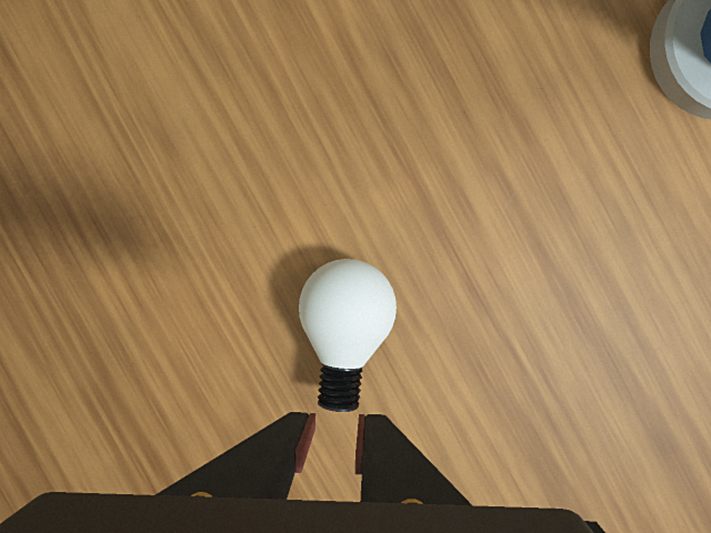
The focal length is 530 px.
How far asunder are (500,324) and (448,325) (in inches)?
1.32

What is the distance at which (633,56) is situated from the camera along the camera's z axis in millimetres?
333

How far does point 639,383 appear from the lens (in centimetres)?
34.3

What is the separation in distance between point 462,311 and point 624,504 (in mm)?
166

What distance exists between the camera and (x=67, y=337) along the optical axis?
350mm

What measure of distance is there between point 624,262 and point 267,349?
0.237m

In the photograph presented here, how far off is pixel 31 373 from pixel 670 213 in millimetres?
428

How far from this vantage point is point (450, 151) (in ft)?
1.111

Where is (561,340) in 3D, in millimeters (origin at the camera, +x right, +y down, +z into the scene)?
(133, 48, 342)

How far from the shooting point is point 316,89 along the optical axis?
339 mm

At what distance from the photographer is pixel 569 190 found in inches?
13.30

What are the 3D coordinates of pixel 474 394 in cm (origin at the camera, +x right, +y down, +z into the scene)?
(7.8, 8.4, 34.5)

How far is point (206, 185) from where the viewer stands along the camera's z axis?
0.343 meters

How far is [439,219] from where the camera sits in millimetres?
341
